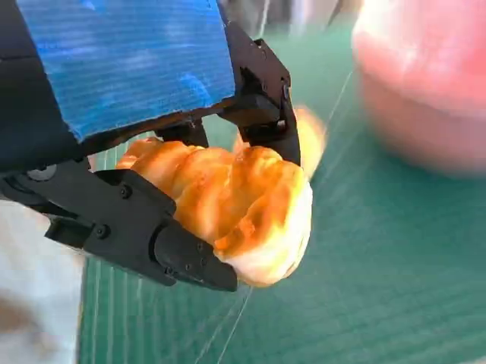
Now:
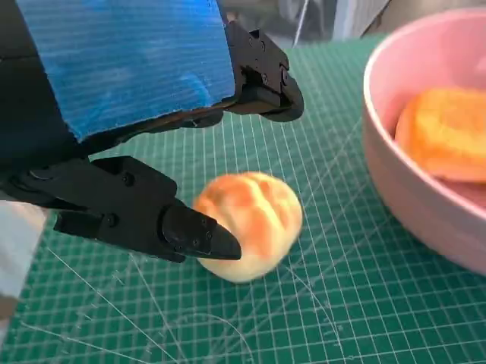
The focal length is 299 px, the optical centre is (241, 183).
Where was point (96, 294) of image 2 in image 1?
hidden
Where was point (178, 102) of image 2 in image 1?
on the gripper
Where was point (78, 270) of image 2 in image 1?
hidden
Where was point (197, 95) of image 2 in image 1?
on the gripper
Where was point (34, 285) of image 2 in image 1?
hidden
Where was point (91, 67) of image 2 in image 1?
on the gripper
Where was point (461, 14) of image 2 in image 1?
out of view
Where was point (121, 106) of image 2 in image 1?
on the gripper
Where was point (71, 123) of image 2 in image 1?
on the gripper
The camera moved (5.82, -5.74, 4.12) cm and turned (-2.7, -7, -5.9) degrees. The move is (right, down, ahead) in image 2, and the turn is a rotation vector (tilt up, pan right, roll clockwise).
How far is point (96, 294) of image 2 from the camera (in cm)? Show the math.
In image 1: hidden, so can't triangulate
Estimated depth ≈ 20.2 cm
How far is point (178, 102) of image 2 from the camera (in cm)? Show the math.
In image 1: it moves with the camera, so can't triangulate
Estimated depth ≈ 6.5 cm
